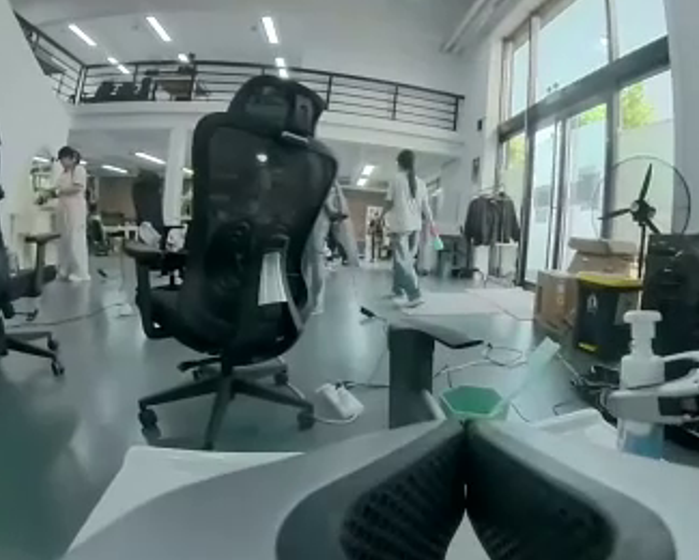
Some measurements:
Is the camera closer to the spot at pixel (433, 33) than to the bottle? Return a boolean. Not visible? Then just say "skip". Answer: False.
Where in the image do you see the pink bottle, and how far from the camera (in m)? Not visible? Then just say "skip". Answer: skip
distance from camera to the spot at pixel (532, 171)? Measure in m. Answer: Depth: 4.32 m.
Is it the case that the spot at pixel (669, 26) is closer to the camera than the spot at pixel (685, 408)? Return a boolean. Answer: False
